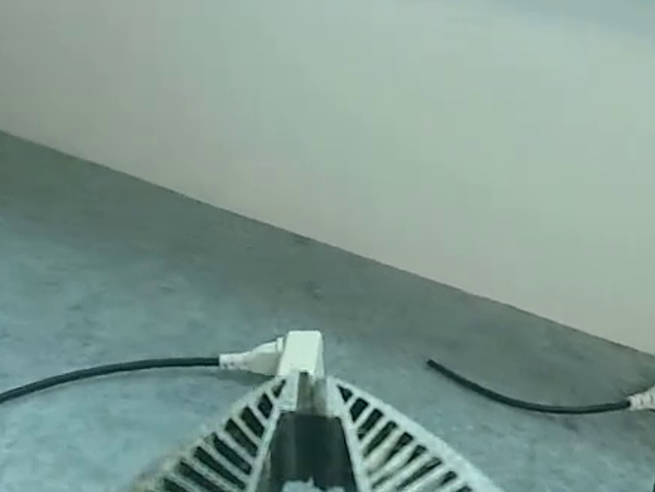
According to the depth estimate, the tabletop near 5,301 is 0.432 meters from the camera.
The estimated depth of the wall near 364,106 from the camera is 0.478 meters.
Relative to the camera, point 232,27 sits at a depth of 0.495 meters.
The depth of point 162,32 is 0.521 meters.
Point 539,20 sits 0.398 meters from the camera.
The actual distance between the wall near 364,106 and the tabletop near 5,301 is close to 0.266 meters.
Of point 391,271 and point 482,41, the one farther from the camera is point 391,271.
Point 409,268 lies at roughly 0.518 meters from the camera.
